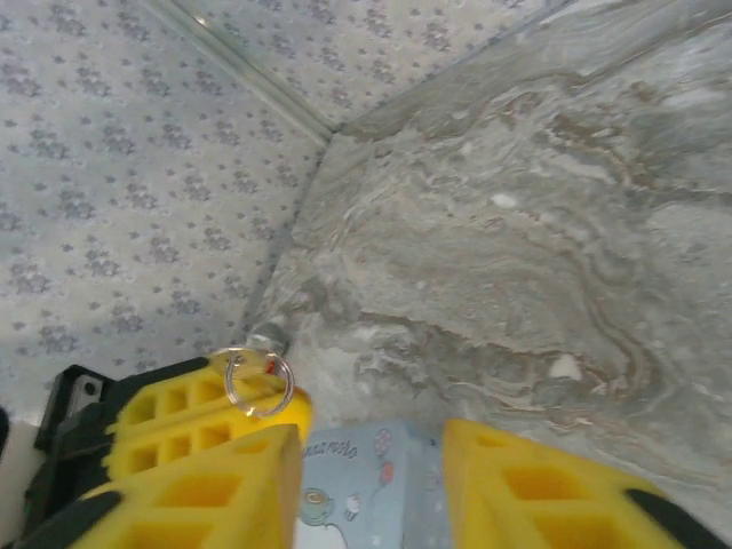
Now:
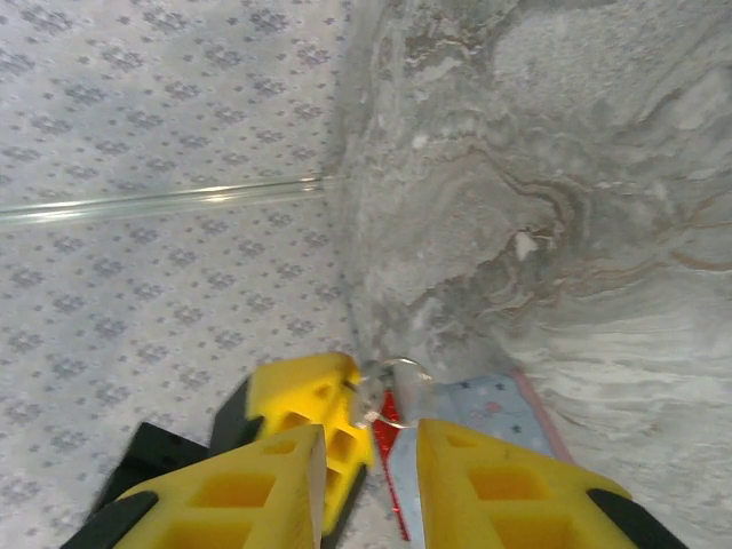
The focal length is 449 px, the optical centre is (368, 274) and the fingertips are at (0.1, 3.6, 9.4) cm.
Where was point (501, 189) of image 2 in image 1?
[575, 308]
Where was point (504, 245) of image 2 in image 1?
[540, 351]
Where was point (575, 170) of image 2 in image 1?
[678, 356]
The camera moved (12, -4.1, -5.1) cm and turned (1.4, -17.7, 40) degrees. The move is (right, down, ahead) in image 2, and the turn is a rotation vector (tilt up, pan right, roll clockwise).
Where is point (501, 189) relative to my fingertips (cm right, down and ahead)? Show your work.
In image 1: (575, 308)
Lens distortion: small
Corrected for the turn = (575, 308) rotated by (-1.4, 17.7, -40) degrees = (734, 101)
Parallax in x = 734 - 501 = 233 px
Pixels from centre = 734 - 368 = 366 px
Depth = (focal length * move right - pixels from centre * move ahead) / parallax = (449 * 12 - 366 * (-5.1)) / 233 = (5388 - (-1866.6)) / 233 = 7254.6 / 233 = 31.1 cm
Right of the camera = (x - centre x) * depth / focal length = (501 - 368) * 31.1 / 449 = 9.2 cm
Down from the camera = (y - centre y) * depth / focal length = (189 - 274) * 31.1 / 449 = -5.9 cm
From the fingertips = (right, down, depth) - fingertips = (9.2, -5.9, 31.1) - (0.1, 3.6, 9.4) = (9.1, -9.5, 21.7) cm
Would closing now pinch that exact spot? no
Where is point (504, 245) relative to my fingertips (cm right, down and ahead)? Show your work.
In image 1: (540, 351)
Lens distortion: small
Corrected for the turn = (540, 351) rotated by (-1.4, 17.7, -40) degrees = (732, 170)
Parallax in x = 732 - 504 = 228 px
Pixels from centre = 732 - 368 = 364 px
Depth = (focal length * move right - pixels from centre * move ahead) / parallax = (449 * 12 - 364 * (-5.1)) / 228 = (5388 - (-1856.4)) / 228 = 7244.4 / 228 = 31.8 cm
Right of the camera = (x - centre x) * depth / focal length = (504 - 368) * 31.8 / 449 = 9.6 cm
Down from the camera = (y - centre y) * depth / focal length = (245 - 274) * 31.8 / 449 = -2.1 cm
From the fingertips = (right, down, depth) - fingertips = (9.6, -2.1, 31.8) - (0.1, 3.6, 9.4) = (9.5, -5.7, 22.4) cm
Would closing now pinch that exact spot? no
